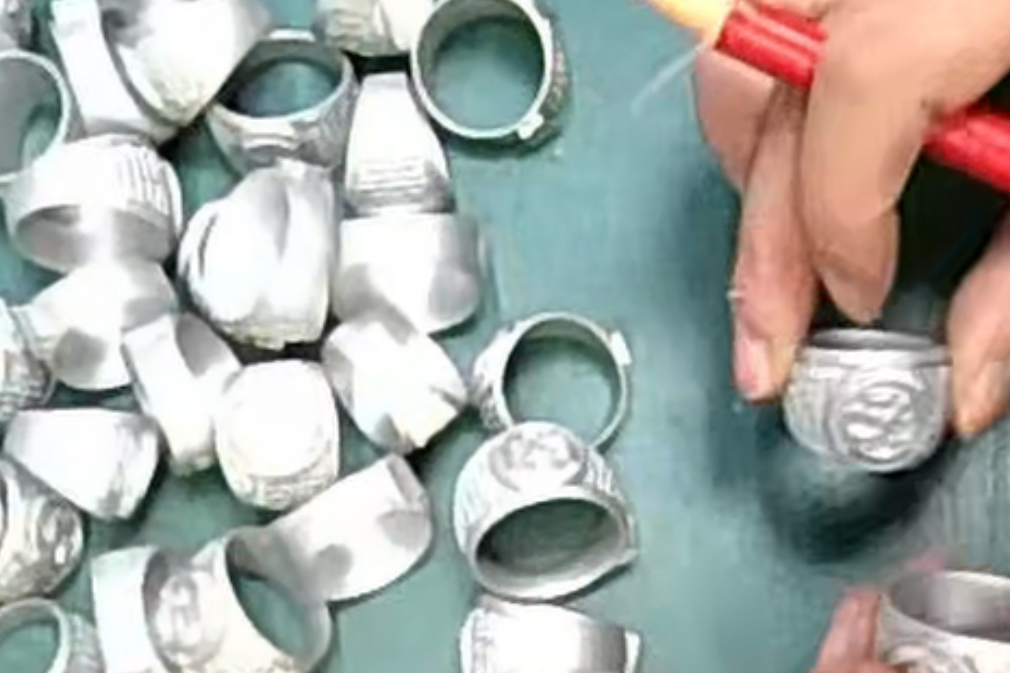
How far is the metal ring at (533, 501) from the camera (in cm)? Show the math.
Endpoints: (450, 520), (634, 520)
Real size ≈ 3.0 cm
Size in pixels = 634 - 450 = 184 px
Focal length ≈ 1700 px
Depth = focal length · real size / size in pixels = 1700 · 3.0 / 184 = 27.7 cm
